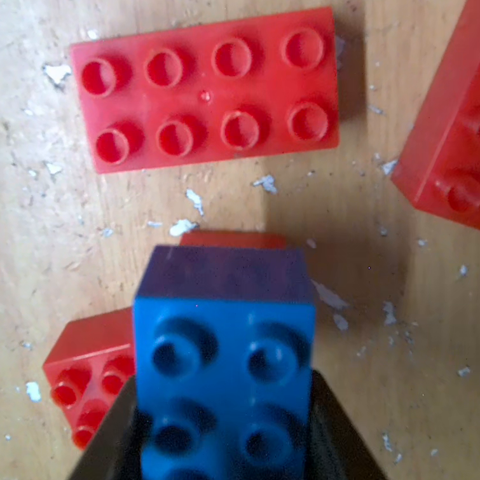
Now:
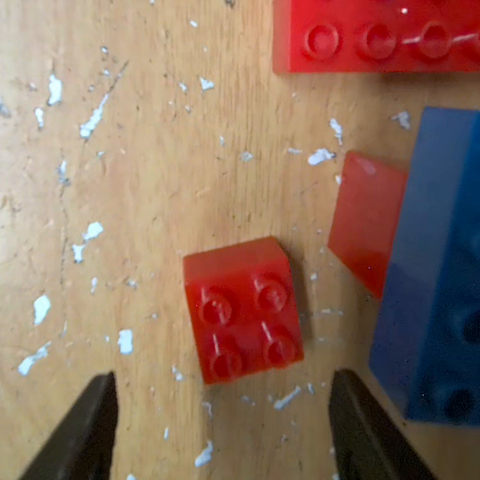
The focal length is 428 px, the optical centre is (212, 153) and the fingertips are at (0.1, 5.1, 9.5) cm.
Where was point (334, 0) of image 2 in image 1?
[120, 100]
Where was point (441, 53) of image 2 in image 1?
[253, 139]
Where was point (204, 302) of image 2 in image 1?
[60, 385]
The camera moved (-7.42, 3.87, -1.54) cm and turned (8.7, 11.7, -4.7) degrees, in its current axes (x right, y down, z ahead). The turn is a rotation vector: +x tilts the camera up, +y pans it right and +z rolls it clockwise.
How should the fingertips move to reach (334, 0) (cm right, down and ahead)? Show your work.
In image 1: (120, 100)
Lens distortion: small
Corrected for the turn = (120, 100) rotated by (-8.7, -11.7, 4.7) degrees = (27, 153)
Disparity in x = 27 - 334 = -307 px
Pixels from centre = 27 - 212 = -185 px
Depth = (focal length * move right - pixels from centre * move ahead) / disparity = (428 * (-7.42) - (-185) * (-1.54)) / (-307) = (-3175.76 - 284.9) / (-307) = -3460.66 / (-307) = 11.3 cm
Right of the camera: about 3.2 cm
Down from the camera: about -3.7 cm
From the fingertips = (right, down, depth) - fingertips = (3.2, -3.7, 11.3) - (0.1, 5.1, 9.5) = (3.1, -8.8, 1.8) cm
Would closing now pinch that exact spot? no
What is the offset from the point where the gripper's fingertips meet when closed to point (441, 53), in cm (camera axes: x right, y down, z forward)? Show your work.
In image 1: (253, 139)
Lens distortion: small
Corrected for the turn = (253, 139) rotated by (-8.7, -11.7, 4.7) degrees = (164, 204)
Disparity in x = 164 - 441 = -277 px
Pixels from centre = 164 - 212 = -48 px
Depth = (focal length * move right - pixels from centre * move ahead) / disparity = (428 * (-7.42) - (-48) * (-1.54)) / (-277) = (-3175.76 - 73.92) / (-277) = -3249.68 / (-277) = 11.7 cm
Right of the camera: about 6.3 cm
Down from the camera: about -2.5 cm
From the fingertips = (right, down, depth) - fingertips = (6.3, -2.5, 11.7) - (0.1, 5.1, 9.5) = (6.2, -7.6, 2.2) cm
Would closing now pinch that exact spot? no
